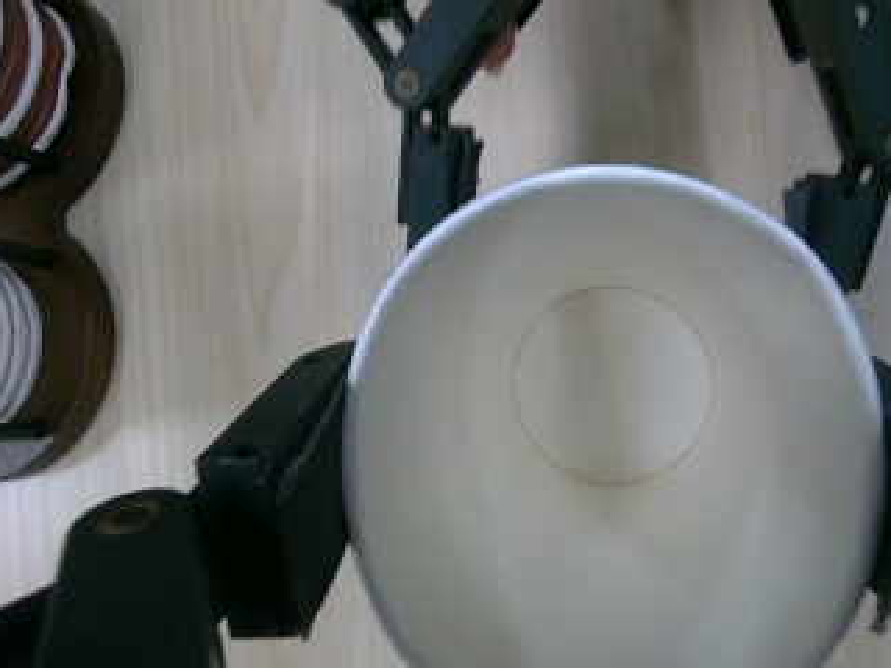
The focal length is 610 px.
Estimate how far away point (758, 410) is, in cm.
9.4
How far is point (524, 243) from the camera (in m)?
0.088
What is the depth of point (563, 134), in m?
0.207
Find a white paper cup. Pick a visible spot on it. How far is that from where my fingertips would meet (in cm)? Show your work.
Where the fingertips would meet: at (583, 374), depth ≈ 11.4 cm
White paper cup: at (611, 418), depth ≈ 11.9 cm
Ahead = object depth - fingertip depth = 11.9 - 11.4 = 0.5 cm
Right of the fingertips ≈ 0.6 cm
Down from the fingertips ≈ 0.9 cm
Straight-line distance = √(ahead² + right² + down²) = √(0.5² + 0.6² + 0.9²) = 1.2 cm
